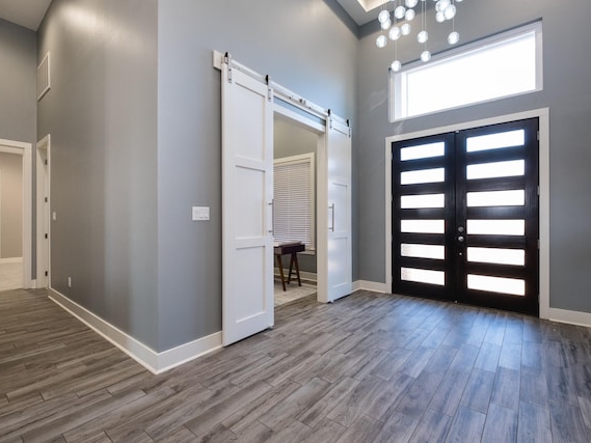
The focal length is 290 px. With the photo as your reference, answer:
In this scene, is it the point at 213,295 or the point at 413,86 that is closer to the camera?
the point at 213,295

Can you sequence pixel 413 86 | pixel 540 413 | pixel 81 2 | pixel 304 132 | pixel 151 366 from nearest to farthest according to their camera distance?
pixel 540 413
pixel 151 366
pixel 81 2
pixel 413 86
pixel 304 132

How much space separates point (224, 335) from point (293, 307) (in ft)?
4.58

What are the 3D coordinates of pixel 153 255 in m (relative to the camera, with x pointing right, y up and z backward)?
(-1.14, -0.28, -2.35)

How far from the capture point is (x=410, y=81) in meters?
4.55

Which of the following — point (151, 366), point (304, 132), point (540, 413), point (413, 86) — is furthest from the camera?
point (304, 132)

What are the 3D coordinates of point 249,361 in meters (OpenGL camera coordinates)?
(-0.38, -1.19, -2.44)

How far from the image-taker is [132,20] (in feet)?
8.39

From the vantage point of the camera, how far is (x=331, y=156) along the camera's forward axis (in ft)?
13.8

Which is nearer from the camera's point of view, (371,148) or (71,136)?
(71,136)

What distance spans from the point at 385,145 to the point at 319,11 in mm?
2155

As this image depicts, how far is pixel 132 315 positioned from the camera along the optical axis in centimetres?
260

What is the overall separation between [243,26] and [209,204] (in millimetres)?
1908

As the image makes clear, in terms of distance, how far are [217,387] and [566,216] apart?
13.3 feet

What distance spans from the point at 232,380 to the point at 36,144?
547 centimetres

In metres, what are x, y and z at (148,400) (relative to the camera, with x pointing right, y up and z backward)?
(-0.96, -1.18, -1.91)

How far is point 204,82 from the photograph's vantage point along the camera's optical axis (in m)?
2.60

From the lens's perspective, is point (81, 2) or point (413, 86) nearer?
point (81, 2)

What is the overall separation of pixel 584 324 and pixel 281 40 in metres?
4.75

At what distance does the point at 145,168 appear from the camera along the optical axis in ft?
7.98

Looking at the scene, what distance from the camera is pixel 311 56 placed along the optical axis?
3909mm

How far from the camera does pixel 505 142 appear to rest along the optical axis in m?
3.60

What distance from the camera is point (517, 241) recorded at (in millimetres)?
3532
